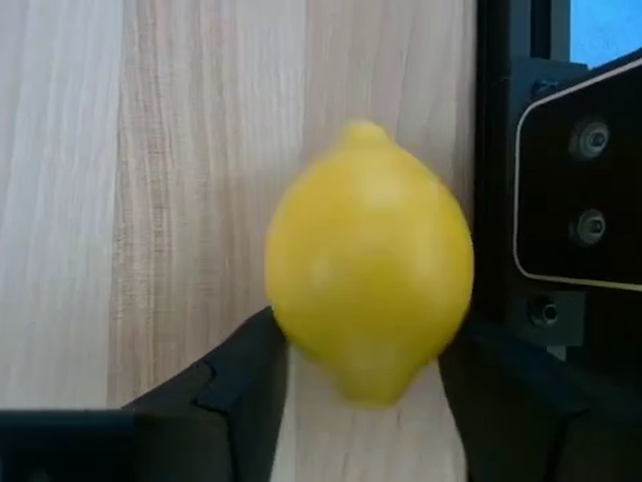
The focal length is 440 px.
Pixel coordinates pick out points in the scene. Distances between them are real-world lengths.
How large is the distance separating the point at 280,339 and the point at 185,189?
4.7cm

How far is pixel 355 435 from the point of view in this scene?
0.388ft

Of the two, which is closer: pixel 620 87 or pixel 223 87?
pixel 620 87

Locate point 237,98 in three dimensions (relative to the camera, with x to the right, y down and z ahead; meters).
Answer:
(-0.022, -0.037, 0.113)

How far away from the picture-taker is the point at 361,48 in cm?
12.0

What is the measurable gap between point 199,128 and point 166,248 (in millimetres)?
31

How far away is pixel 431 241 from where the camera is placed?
0.282 feet

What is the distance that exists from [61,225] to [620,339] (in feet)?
0.43

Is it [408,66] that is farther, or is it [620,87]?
[408,66]

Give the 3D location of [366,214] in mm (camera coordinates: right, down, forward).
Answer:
(9, -5, 86)

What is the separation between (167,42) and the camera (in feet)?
0.36

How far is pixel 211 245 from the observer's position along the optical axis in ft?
0.36

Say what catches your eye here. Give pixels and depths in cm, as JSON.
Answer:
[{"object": "yellow lemon", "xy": [370, 272], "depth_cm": 8.5}, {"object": "black frame rail", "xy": [512, 158], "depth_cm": 11.4}]

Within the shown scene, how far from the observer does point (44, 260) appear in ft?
0.34

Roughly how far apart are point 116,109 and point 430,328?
9.0 centimetres

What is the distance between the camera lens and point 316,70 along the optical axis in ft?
0.38

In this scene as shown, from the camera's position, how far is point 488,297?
121 mm

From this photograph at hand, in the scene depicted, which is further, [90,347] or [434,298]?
[90,347]
